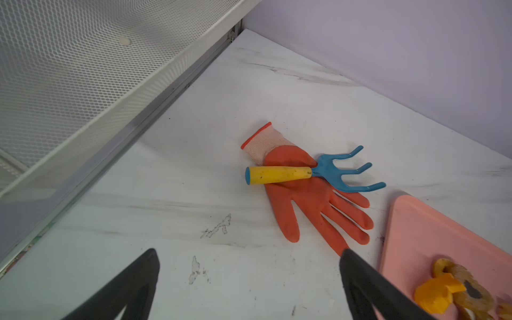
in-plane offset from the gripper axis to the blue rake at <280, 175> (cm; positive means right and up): [4, -5]
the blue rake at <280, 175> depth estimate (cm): 26
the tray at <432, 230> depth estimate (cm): 28
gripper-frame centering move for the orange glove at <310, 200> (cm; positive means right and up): [9, -8]
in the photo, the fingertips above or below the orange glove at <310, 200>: below
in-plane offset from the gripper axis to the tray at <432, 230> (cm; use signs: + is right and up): [29, -14]
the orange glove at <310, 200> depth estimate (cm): 26
